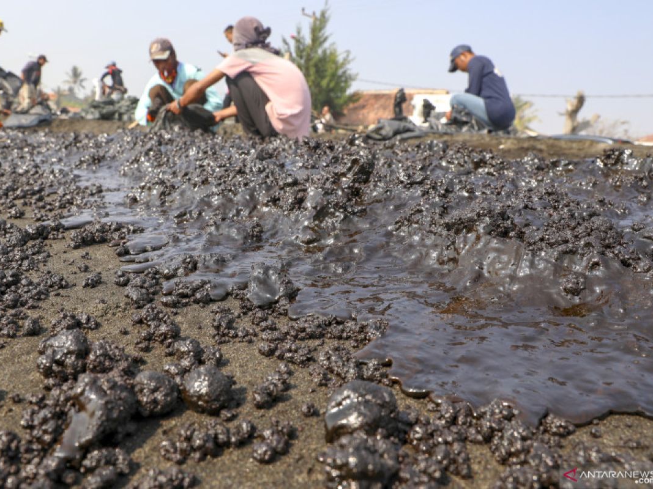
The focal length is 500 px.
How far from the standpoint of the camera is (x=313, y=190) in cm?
401

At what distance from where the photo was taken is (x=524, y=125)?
128 ft

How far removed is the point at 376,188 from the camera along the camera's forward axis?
4.11 m

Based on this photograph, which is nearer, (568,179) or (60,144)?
(568,179)

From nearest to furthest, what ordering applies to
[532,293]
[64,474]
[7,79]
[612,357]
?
[64,474] < [612,357] < [532,293] < [7,79]

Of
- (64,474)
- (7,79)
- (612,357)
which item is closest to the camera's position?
(64,474)

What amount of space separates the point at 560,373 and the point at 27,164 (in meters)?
6.85

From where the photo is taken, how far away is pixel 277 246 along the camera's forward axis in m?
3.64

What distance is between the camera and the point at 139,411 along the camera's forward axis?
186 centimetres

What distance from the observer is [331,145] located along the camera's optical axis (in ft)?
17.6

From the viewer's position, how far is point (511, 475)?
157 centimetres

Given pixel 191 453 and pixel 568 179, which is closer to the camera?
pixel 191 453

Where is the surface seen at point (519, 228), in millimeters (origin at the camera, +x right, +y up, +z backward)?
(1287, 108, -3307)

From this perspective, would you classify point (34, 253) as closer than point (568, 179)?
Yes

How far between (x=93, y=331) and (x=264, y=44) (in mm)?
5420

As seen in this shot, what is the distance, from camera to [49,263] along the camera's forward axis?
344cm

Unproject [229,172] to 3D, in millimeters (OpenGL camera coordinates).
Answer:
(-897, 669, -4691)

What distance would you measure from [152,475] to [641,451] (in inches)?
63.7

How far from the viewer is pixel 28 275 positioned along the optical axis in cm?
321

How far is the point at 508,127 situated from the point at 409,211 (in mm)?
6263

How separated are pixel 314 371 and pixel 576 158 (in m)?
5.65

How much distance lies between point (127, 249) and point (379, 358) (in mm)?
2186

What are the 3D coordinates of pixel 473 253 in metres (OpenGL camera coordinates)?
(0.92, -0.06, -3.12)
